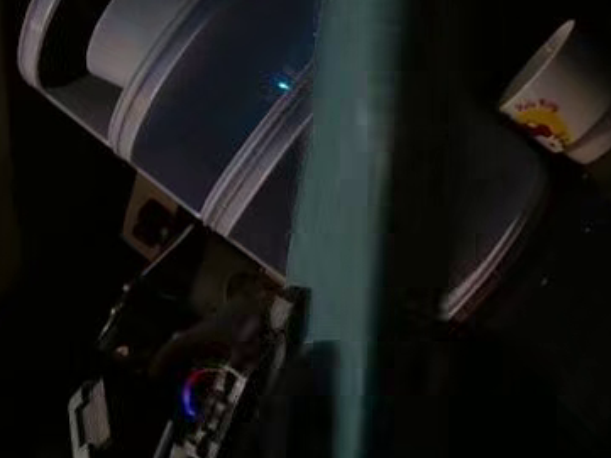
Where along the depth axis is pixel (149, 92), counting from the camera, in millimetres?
531mm
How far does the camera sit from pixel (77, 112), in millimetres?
583mm
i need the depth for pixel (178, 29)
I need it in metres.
0.515m
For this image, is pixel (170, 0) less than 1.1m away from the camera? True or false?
True
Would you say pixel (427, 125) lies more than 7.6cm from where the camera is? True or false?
True
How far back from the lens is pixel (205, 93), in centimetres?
54.8cm
